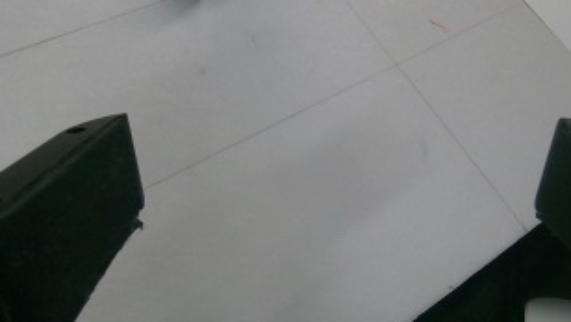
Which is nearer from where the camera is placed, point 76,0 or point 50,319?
point 50,319

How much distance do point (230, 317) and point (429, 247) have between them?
0.091 meters

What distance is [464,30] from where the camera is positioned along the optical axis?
0.752 ft

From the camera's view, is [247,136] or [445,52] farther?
[445,52]

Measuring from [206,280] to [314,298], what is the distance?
44 millimetres

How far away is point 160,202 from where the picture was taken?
0.174m

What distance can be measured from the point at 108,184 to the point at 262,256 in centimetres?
9.8

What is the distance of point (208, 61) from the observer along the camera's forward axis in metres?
0.204

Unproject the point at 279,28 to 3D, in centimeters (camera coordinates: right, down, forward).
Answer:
(-0.3, -7.1, 21.7)

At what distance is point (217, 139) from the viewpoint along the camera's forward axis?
18.8 centimetres

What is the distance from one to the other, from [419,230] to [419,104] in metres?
0.067

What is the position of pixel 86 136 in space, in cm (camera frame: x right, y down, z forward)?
(-3.7, -0.5, 7.8)

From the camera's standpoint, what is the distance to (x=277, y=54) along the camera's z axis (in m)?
0.210

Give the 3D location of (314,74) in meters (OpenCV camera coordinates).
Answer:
(0.015, -0.044, 0.207)

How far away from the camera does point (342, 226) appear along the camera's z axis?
17.7cm

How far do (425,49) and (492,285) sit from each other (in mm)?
129

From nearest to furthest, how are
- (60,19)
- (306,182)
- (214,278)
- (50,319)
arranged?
(50,319) < (214,278) < (306,182) < (60,19)

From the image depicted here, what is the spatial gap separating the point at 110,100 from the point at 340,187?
113 millimetres

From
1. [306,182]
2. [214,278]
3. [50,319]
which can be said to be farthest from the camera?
[306,182]

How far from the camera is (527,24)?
23.6cm

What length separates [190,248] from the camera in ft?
0.550

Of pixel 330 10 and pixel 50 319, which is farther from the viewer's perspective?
pixel 330 10

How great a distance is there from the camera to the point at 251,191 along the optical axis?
180mm
